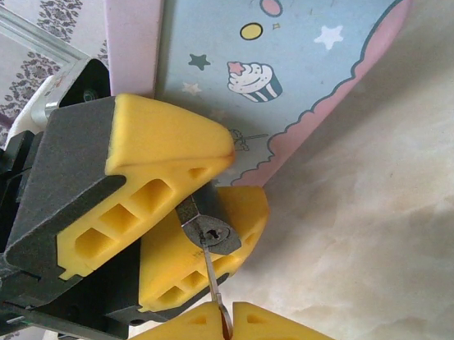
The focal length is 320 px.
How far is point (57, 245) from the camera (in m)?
0.096
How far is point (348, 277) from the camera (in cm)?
13.5
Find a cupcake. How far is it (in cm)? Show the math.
Location: (253, 80)
Opposite edges: (229, 82), (278, 82)
Apparent size = 278 − 229 = 49 px
True size ≈ 1.6 cm
Depth = focal length × true size ÷ apparent size = 320 × 1.6 ÷ 49 = 10.4 cm
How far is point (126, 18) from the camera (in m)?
0.087
